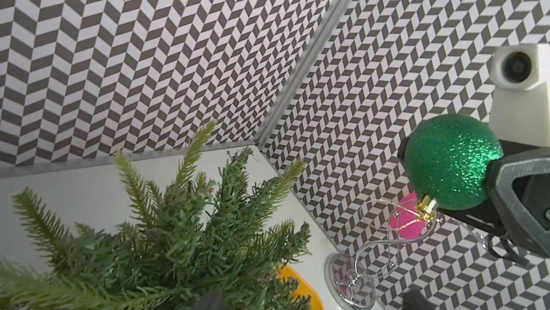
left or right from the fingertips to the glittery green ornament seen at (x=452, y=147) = right
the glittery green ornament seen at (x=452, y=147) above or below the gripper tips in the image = above
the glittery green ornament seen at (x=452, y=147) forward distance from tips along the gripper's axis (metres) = 0.089
